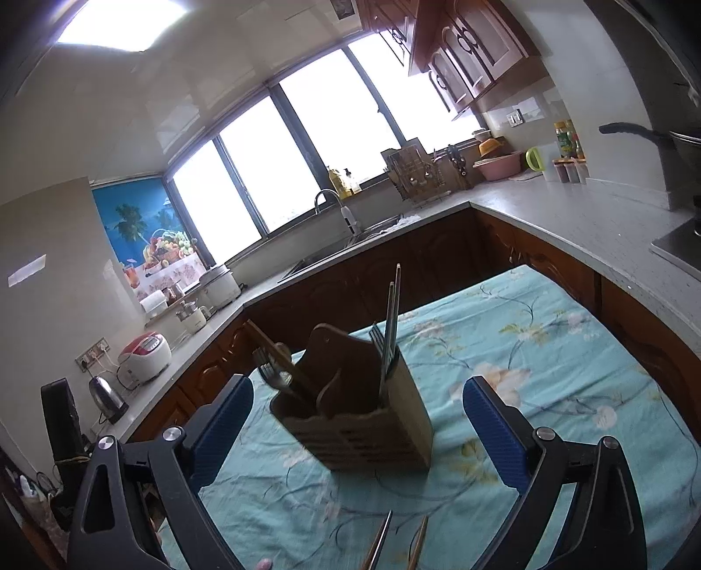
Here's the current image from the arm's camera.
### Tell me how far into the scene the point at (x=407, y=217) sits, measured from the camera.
I'd estimate 141.6 cm.

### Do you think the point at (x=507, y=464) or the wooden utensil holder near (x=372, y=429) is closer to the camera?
That's the point at (x=507, y=464).

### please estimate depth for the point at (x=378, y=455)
26.6 cm or so.

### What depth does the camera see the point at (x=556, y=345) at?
The depth is 30.3 cm.

